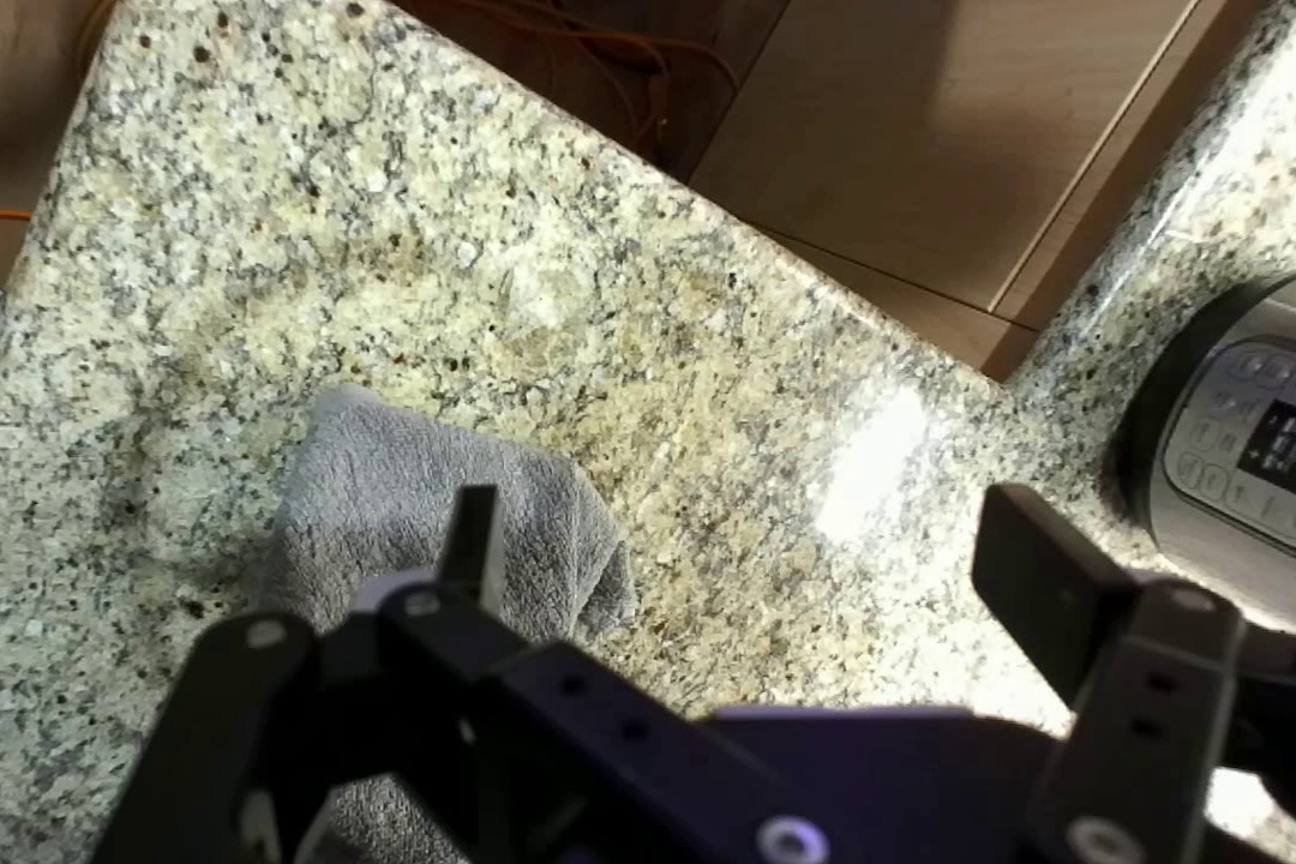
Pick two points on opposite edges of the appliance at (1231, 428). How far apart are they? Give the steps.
Actual size: about 19.5 cm
Edges: (1231, 291), (1231, 587)
Size in pixels = 587 - 291 = 296 px
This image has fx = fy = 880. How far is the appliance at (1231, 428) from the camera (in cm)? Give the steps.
Distance = focal length * actual size / size in pixels = 880 * 19.5 / 296 = 58.0 cm
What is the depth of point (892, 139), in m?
0.898
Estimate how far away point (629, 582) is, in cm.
52.8
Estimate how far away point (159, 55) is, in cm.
37.5
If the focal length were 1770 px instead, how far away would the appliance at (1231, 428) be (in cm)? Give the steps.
Distance = focal length * actual size / size in pixels = 1770 * 19.5 / 296 = 116.6 cm
